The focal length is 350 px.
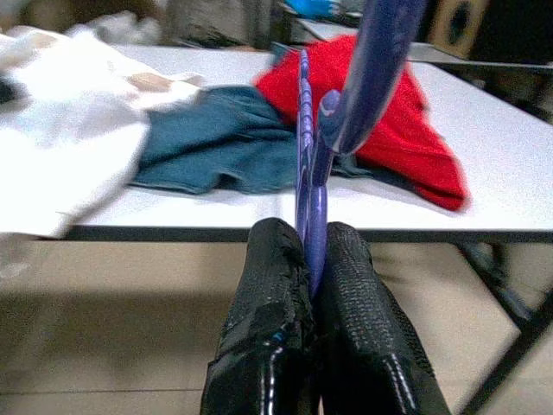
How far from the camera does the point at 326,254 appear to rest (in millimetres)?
77

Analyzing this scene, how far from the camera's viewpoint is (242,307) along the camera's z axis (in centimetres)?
6.2

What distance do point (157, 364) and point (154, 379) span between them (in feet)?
0.132

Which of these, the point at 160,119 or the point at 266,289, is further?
the point at 160,119

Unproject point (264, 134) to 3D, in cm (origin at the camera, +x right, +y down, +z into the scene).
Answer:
(-1.4, -8.0, 39.4)

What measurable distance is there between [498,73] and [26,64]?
117.7cm

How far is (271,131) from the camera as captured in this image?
1.299 feet

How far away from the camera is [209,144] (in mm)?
362

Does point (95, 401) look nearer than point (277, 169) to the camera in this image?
No

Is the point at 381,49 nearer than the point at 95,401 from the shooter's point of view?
Yes

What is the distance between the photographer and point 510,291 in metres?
0.573

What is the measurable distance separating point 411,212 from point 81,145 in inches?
11.32

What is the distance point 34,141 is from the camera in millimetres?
270

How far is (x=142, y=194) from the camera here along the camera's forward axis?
303 mm

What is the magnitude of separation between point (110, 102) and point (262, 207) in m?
0.154

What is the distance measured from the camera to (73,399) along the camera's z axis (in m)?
0.816

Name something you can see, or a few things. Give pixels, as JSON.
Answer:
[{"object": "purple wire hanger", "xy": [304, 111]}]

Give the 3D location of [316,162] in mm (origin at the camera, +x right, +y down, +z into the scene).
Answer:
(9, -10, 77)
